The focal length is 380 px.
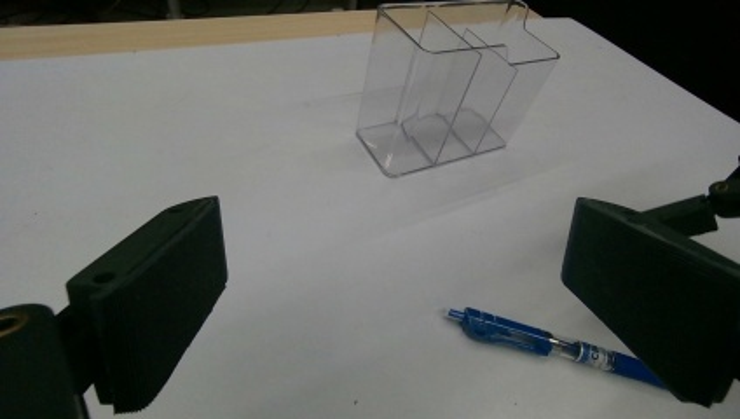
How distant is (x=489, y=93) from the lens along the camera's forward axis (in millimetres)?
262

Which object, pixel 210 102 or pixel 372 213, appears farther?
pixel 210 102

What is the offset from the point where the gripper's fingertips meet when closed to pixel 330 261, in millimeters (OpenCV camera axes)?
(-34, 30, 122)

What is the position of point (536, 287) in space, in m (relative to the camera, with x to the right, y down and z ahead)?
(0.108, 0.050, 0.246)

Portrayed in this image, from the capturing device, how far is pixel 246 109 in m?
0.311

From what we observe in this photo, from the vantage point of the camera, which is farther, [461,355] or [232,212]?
[232,212]

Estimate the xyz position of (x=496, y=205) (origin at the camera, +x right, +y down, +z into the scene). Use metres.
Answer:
(0.096, -0.004, 0.288)

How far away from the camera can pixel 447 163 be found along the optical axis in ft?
1.014

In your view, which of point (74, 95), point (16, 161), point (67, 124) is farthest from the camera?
point (74, 95)

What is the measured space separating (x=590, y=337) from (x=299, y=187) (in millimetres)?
210

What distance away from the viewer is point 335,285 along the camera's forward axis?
0.223 meters

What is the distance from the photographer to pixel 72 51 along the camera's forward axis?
35.2 centimetres

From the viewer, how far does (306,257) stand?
0.232 meters

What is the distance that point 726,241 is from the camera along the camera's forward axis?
1.008 ft

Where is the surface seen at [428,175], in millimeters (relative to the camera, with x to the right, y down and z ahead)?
(45, -27, 295)

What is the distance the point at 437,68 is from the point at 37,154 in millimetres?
264

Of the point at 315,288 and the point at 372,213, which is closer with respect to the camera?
the point at 315,288

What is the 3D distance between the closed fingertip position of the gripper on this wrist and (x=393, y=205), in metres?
0.159

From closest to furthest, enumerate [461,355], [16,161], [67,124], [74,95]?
1. [461,355]
2. [16,161]
3. [67,124]
4. [74,95]

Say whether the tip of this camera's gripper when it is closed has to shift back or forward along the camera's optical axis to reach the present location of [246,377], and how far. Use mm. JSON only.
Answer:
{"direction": "forward", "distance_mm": 72}

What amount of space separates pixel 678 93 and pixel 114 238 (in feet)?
2.005

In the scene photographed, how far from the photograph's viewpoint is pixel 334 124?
316 millimetres

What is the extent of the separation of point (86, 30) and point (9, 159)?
0.689 ft

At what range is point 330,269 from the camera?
0.229 m

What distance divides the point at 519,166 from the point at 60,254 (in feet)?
1.067

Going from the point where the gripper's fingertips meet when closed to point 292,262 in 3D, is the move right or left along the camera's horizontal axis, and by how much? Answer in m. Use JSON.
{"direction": "left", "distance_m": 0.057}

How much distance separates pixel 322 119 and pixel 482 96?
0.131 m
